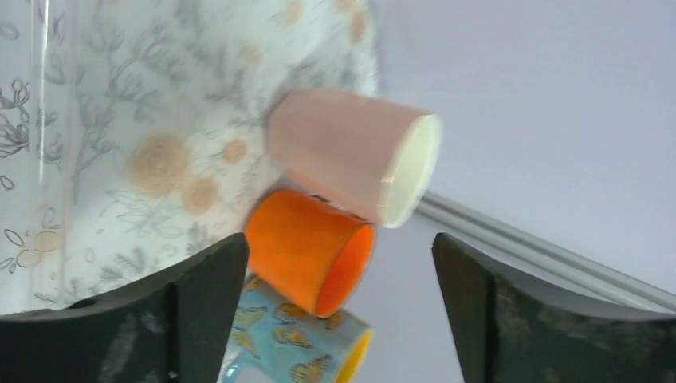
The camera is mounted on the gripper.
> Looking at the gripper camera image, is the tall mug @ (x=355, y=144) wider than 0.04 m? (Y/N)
Y
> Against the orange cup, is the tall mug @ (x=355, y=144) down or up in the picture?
up
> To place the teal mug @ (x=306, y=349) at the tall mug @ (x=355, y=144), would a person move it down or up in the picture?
up
